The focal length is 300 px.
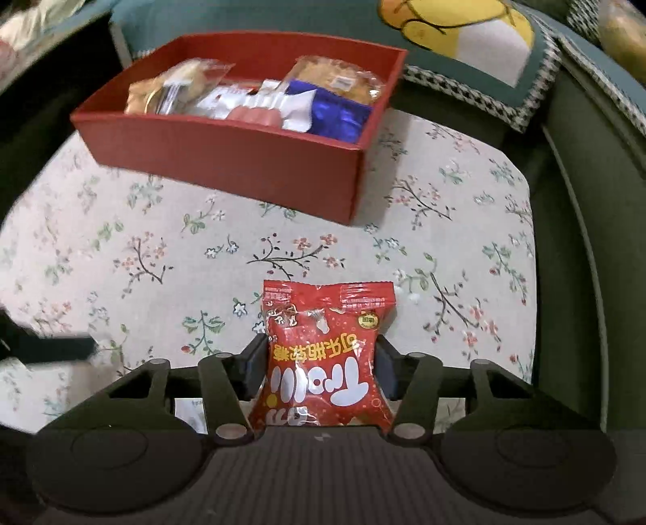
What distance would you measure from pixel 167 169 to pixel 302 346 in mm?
187

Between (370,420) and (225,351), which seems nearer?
(370,420)

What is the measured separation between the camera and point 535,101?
0.284 metres

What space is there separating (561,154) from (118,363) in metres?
0.514

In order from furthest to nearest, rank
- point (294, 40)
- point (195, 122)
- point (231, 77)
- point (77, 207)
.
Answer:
point (231, 77) > point (294, 40) > point (77, 207) > point (195, 122)

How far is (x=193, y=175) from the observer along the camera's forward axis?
0.700ft

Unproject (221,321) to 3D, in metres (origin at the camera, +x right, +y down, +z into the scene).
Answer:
(-0.063, 0.030, 0.178)

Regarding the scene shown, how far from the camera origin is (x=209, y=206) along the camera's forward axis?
21.6cm

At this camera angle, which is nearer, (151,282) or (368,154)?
(368,154)

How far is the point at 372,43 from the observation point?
0.763ft

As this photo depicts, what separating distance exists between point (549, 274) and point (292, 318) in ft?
1.257

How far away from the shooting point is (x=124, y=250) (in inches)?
7.83

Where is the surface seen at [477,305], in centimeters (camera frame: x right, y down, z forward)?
(10.6, 2.2, 18.7)

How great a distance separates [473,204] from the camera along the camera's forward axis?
0.227 m

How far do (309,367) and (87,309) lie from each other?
179 millimetres

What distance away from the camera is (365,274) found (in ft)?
0.637

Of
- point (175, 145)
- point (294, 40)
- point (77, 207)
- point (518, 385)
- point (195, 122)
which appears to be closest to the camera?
point (518, 385)

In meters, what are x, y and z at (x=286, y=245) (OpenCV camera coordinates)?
(-0.024, -0.018, 0.202)

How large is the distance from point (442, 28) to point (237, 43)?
0.814ft

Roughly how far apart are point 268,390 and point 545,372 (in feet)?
1.125

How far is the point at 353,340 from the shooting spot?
0.447ft

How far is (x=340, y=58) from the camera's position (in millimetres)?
253

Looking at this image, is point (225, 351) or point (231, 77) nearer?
point (225, 351)
